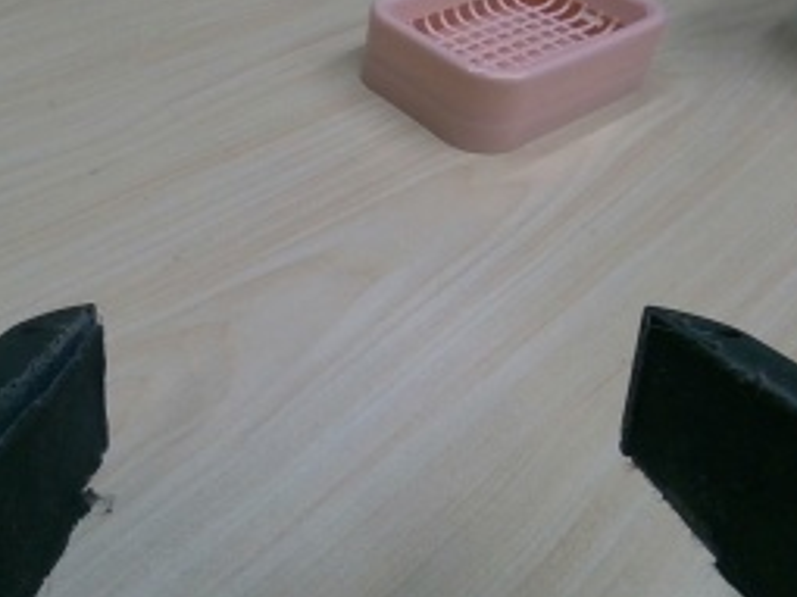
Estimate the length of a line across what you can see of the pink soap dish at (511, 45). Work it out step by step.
Real size ≈ 13.1 cm
Edges: (378, 93), (659, 8)
Size in pixels = √((659 − 378)² + (93 − 8)²) = 294 px
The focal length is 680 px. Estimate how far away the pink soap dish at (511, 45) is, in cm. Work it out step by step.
Distance = focal length × real size ÷ size in pixels = 680 × 13.1 ÷ 294 = 30.3 cm
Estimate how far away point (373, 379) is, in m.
0.203
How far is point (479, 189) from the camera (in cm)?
26.4
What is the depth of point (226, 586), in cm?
16.2
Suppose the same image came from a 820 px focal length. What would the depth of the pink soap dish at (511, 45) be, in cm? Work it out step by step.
Distance = focal length × real size ÷ size in pixels = 820 × 13.1 ÷ 294 = 36.5 cm
